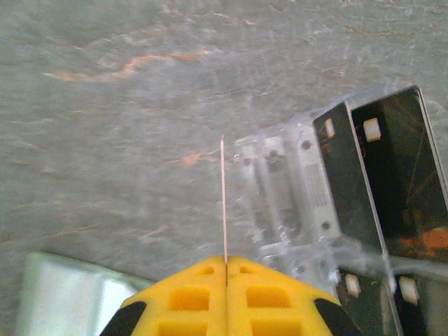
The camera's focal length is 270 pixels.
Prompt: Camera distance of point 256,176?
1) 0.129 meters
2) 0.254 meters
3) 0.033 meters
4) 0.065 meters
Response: 2

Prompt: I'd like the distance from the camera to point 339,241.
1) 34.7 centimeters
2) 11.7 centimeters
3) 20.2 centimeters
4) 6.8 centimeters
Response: 3

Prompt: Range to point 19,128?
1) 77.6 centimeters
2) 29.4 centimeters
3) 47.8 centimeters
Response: 2

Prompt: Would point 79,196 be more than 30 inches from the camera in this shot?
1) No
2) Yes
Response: 1

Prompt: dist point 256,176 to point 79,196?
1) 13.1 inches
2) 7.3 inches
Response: 2

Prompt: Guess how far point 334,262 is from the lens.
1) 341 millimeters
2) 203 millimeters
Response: 2

